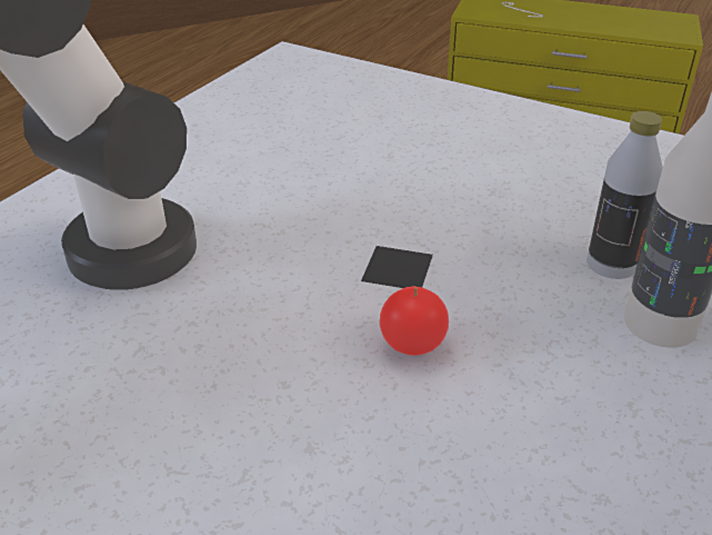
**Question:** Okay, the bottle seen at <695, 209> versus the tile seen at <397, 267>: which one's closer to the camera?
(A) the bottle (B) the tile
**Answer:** A

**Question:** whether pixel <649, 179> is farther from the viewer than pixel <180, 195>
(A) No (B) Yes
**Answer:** A

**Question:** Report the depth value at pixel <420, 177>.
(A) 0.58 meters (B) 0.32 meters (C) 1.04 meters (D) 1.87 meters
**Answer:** C

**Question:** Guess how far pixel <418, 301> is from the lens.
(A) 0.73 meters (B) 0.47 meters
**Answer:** A

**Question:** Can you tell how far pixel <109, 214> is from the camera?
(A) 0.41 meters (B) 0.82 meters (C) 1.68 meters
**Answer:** B

